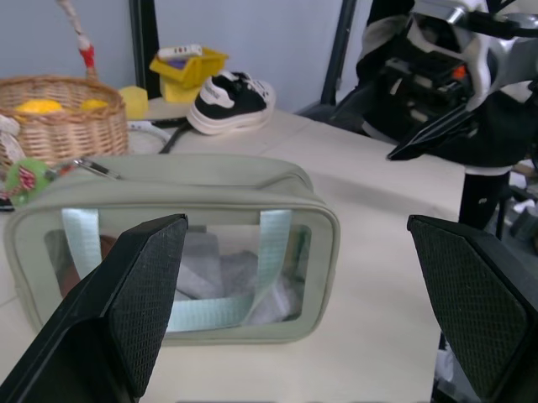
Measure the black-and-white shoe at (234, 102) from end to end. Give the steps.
True size ≈ 14.7 cm
Edges: (220, 134), (247, 75)
Size in pixels = √((247 - 220)² + (134 - 75)²) = 65 px
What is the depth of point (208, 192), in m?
0.24
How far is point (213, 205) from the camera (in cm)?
24.5
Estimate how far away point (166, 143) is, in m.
0.63
